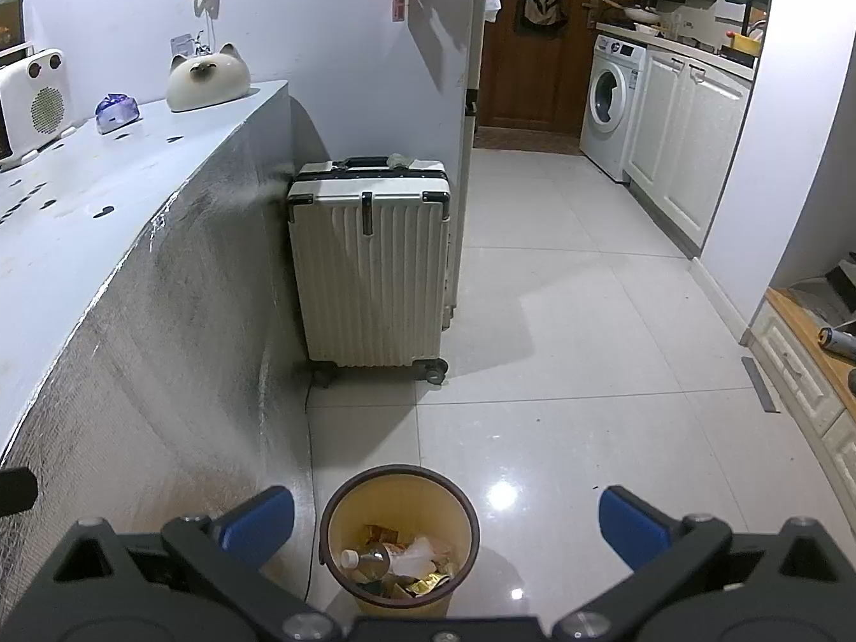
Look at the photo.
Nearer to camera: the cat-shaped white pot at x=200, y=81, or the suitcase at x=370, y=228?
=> cat-shaped white pot
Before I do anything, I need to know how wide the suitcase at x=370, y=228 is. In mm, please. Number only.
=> 341
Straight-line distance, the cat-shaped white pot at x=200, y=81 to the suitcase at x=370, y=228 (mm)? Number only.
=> 481
